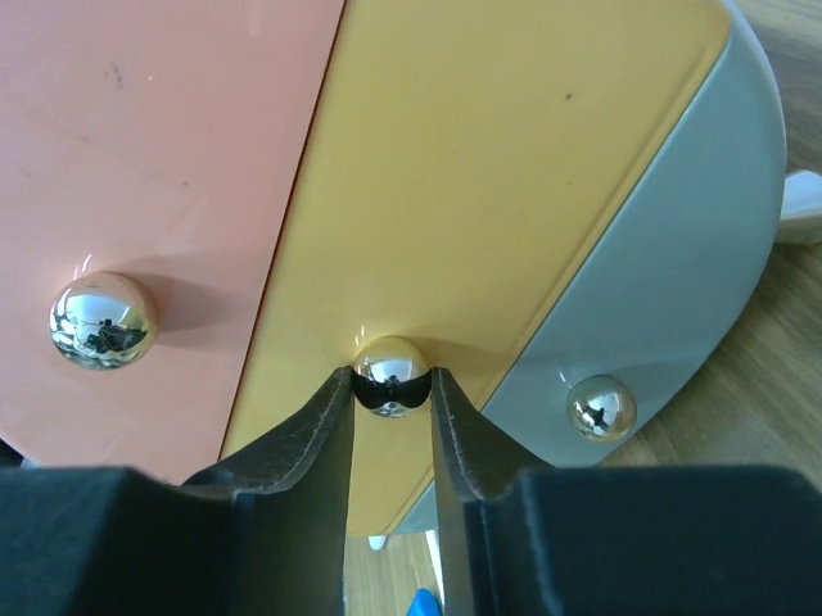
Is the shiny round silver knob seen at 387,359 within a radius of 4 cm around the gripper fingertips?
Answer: Yes
